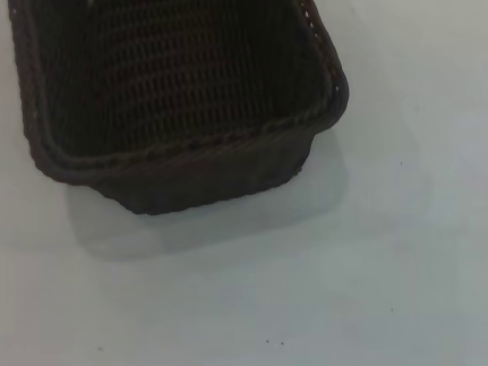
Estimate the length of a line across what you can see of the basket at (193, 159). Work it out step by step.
True size: about 19.8 cm
Edge pixels: (19, 93), (348, 93)
Size in the image = 348 - 19 = 329 px
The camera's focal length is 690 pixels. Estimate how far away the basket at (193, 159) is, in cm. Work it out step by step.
Distance = focal length * true size / size in the image = 690 * 19.8 / 329 = 41.5 cm
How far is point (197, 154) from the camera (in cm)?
40.2
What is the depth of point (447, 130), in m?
0.553
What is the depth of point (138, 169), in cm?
40.5
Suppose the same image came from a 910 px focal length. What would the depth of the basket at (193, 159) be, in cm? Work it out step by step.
Distance = focal length * true size / size in the image = 910 * 19.8 / 329 = 54.8 cm
